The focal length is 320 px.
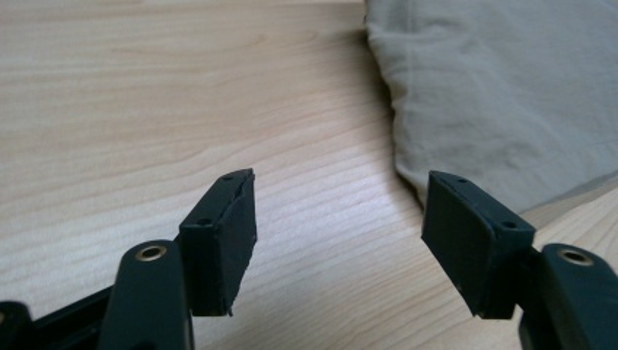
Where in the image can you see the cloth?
[503,94]

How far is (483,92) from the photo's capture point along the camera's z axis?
0.167 metres

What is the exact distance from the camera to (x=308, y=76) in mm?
211

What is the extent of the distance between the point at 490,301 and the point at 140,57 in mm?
218

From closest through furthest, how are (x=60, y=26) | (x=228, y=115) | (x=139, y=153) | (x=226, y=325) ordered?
1. (x=226, y=325)
2. (x=139, y=153)
3. (x=228, y=115)
4. (x=60, y=26)

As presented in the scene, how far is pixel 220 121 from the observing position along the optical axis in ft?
0.575

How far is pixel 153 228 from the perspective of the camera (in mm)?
134

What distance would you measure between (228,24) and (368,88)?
11.5cm

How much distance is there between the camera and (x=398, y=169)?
0.164 meters

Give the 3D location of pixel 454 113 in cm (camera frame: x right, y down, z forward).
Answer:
(7.4, -3.2, 16.1)

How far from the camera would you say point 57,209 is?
0.435ft

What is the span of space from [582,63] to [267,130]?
20.3 centimetres

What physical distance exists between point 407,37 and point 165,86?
0.142 metres

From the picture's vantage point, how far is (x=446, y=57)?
17.0 centimetres

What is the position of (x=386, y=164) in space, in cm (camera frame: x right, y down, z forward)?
(4.3, -0.6, 17.6)

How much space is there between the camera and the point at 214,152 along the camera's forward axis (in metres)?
0.162

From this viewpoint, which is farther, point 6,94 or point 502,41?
point 502,41

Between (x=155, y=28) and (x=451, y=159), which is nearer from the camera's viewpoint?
(x=451, y=159)
